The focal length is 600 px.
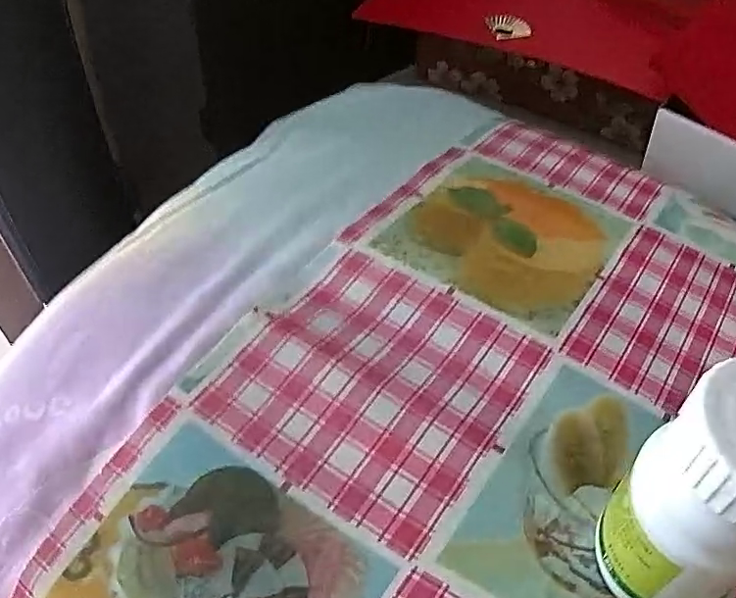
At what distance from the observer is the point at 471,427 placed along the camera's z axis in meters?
0.254

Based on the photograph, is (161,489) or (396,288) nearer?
(161,489)

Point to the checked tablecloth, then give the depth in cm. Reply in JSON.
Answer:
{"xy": [397, 373], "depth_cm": 27.5}

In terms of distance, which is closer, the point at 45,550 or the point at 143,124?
the point at 45,550

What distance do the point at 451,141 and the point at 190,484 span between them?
28.4 centimetres

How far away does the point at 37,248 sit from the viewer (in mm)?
565

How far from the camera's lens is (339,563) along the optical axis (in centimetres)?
21.7

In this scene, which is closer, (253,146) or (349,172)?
(349,172)

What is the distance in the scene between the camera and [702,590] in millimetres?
158

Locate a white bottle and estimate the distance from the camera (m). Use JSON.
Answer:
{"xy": [711, 491], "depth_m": 0.135}

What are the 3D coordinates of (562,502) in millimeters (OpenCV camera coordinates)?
(80, 83, 228)

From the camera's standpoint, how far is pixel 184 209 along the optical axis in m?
0.376

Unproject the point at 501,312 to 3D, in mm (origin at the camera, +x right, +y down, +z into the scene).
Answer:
(67, 6, 299)

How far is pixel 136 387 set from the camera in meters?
0.277

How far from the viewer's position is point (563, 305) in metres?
0.301

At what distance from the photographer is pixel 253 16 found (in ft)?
1.856

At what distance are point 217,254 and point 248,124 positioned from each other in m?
0.381

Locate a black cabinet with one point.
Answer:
(5,79)

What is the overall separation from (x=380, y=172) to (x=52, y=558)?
0.289 m

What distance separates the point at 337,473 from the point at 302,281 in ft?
0.373
